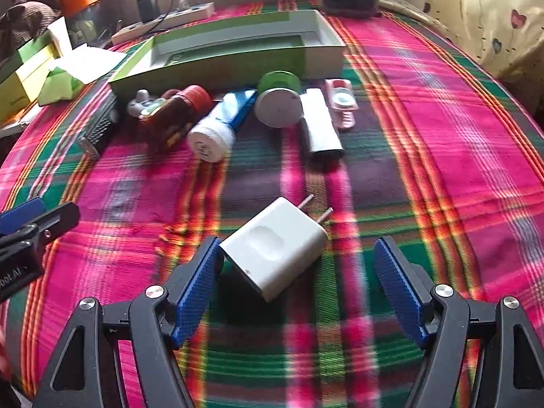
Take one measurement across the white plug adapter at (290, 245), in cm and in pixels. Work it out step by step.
Real size ≈ 3.3 cm
Edge pixels: (260, 212), (308, 266)
Size in the image = √((308 - 260)² + (266 - 212)²) = 72 px
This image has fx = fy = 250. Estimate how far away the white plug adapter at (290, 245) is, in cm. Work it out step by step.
Depth = focal length · real size / size in the image = 250 · 3.3 / 72 = 11.5 cm
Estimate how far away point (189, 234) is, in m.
0.13
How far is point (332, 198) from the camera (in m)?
0.14
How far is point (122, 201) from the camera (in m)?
0.15
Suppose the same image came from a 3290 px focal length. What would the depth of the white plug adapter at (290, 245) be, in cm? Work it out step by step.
Depth = focal length · real size / size in the image = 3290 · 3.3 / 72 = 150.8 cm
